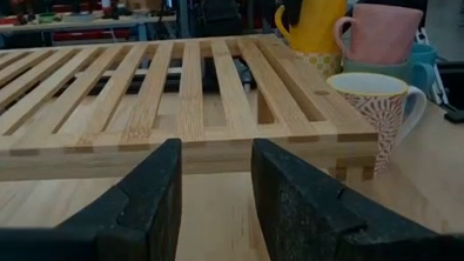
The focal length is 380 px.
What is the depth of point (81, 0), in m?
3.34
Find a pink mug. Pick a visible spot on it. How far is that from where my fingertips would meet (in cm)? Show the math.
Where the fingertips would meet: at (223, 159), depth: about 11.0 cm
Pink mug: at (385, 25), depth: about 52.8 cm
Ahead = object depth - fingertip depth = 52.8 - 11.0 = 41.8 cm
Right of the fingertips: about 26.6 cm
Down from the fingertips: about -11.4 cm
Distance = sqrt(ahead^2 + right^2 + down^2) = sqrt(41.8^2 + 26.6^2 + (-11.4)^2) = 50.8 cm
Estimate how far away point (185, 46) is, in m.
0.37
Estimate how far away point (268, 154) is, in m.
0.09
